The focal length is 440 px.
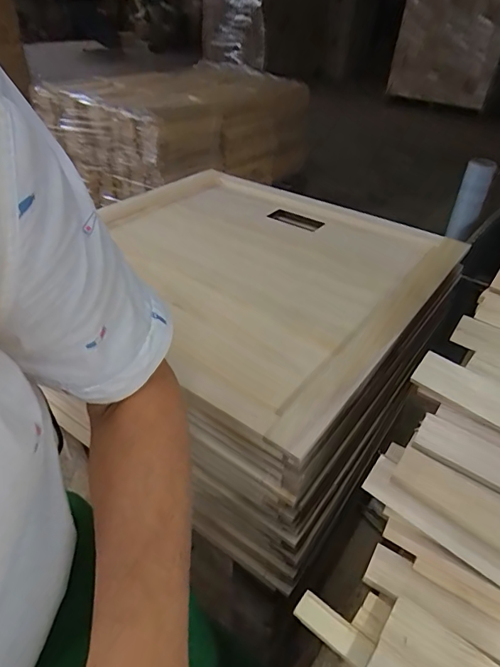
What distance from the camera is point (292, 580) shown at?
490 mm

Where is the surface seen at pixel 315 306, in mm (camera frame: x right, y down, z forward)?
(75, -32, 509)

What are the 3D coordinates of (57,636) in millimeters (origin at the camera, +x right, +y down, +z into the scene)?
(-105, 165, 239)

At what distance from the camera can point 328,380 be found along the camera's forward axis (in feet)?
1.333

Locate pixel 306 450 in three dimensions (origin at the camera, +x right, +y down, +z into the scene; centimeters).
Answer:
(4.5, 9.2, 34.3)

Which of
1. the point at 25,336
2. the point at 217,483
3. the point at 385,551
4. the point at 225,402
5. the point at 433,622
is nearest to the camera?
the point at 25,336

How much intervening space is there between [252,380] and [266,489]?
0.101 m

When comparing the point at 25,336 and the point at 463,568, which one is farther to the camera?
the point at 463,568

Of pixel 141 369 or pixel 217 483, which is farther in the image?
pixel 217 483

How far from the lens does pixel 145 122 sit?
1725mm

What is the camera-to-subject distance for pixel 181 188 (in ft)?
2.552

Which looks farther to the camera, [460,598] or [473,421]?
[473,421]

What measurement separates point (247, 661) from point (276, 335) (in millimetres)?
471

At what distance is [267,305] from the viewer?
510 millimetres

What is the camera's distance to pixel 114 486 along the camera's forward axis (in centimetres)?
25.2

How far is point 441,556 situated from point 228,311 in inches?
12.46

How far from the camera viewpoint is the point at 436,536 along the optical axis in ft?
0.896

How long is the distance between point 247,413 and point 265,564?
0.808 feet

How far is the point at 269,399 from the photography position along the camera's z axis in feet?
1.271

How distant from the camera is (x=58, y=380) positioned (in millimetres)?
258

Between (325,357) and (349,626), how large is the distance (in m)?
0.234

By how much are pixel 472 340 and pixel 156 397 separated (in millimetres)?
270

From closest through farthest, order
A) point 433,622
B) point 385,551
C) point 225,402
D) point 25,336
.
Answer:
point 25,336
point 433,622
point 385,551
point 225,402
